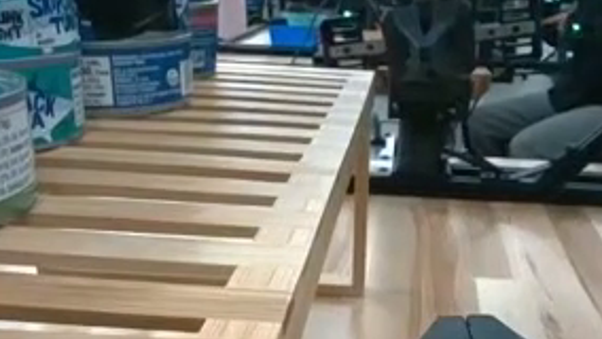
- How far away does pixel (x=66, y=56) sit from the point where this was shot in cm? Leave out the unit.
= 27.4
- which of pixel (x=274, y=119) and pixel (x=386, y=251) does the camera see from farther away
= pixel (x=386, y=251)
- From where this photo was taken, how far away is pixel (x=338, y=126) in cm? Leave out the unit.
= 31.7
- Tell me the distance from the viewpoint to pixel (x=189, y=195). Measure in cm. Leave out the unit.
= 22.3
